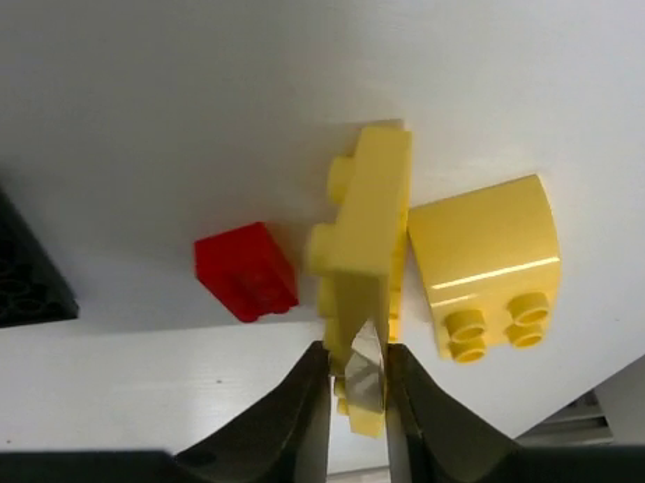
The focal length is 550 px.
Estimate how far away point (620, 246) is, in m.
0.159
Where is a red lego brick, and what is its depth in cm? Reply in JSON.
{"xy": [242, 265], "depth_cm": 11.4}
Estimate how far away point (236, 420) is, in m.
0.091
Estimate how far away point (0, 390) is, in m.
0.158
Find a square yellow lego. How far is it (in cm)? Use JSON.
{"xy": [485, 244], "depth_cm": 12.0}
